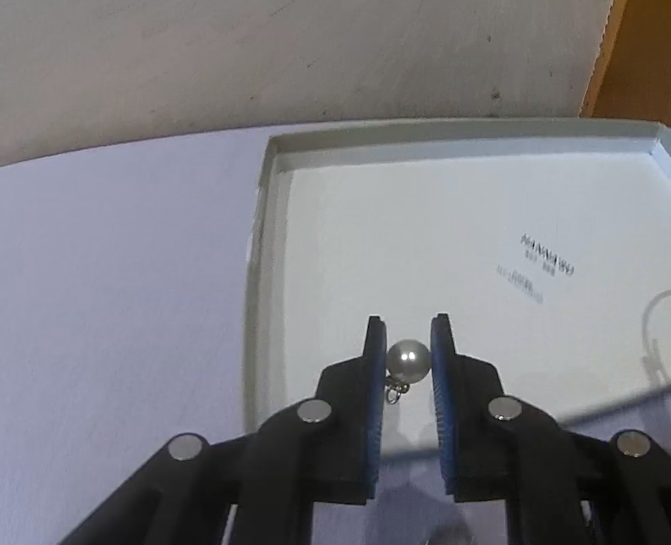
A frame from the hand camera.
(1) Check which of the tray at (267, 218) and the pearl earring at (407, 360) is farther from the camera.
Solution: The tray.
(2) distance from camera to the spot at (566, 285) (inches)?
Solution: 8.0 in.
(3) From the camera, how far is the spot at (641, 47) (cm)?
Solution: 23.0 cm.
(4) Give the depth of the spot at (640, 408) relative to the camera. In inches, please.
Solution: 6.2 in.
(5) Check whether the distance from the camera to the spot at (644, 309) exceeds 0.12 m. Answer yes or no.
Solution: Yes.
